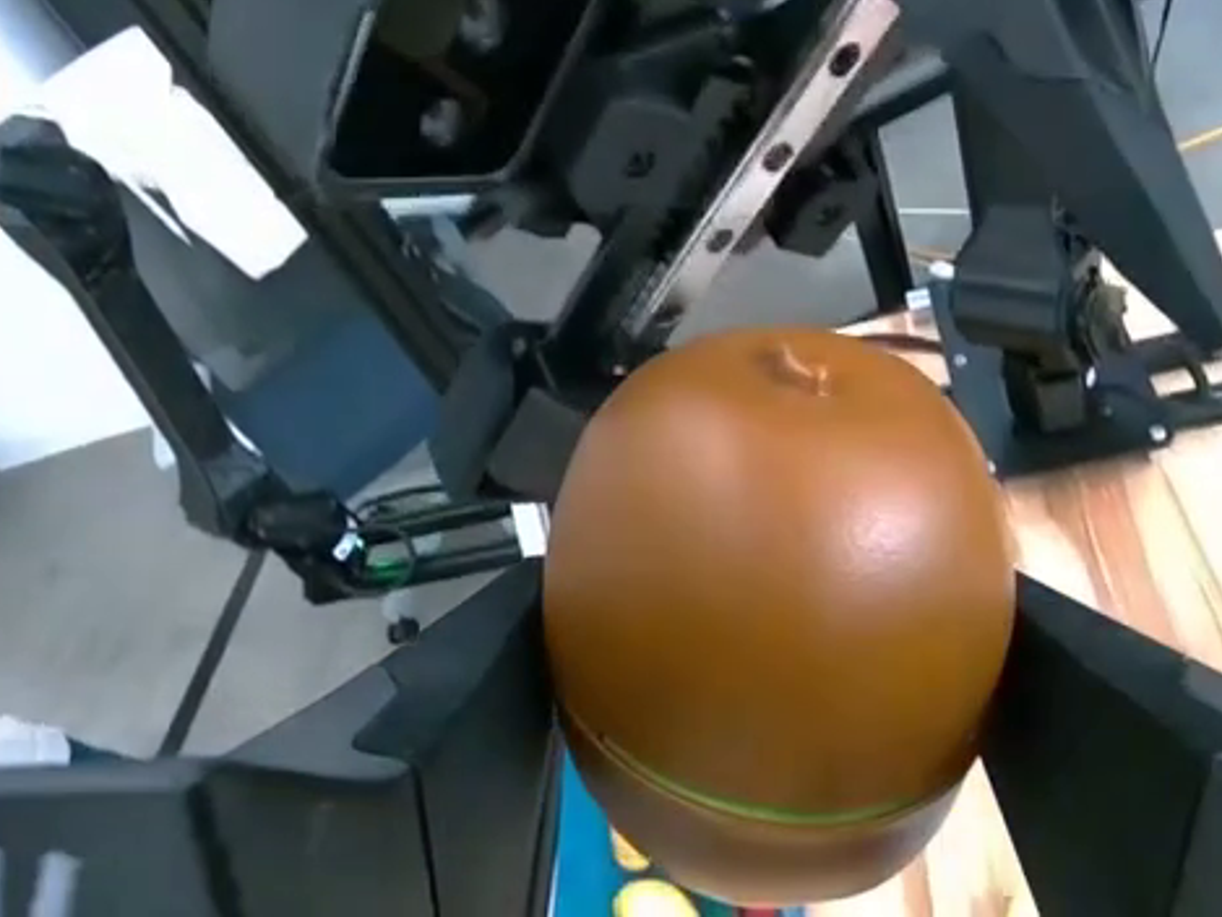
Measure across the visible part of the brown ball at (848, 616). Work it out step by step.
True size ≈ 4.6 cm
Opposite edges: (545, 616), (1012, 616)
Size in the image = 1012 - 545 = 467 px
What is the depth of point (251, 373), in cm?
172.1
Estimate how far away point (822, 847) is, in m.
0.078
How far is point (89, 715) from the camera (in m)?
2.119
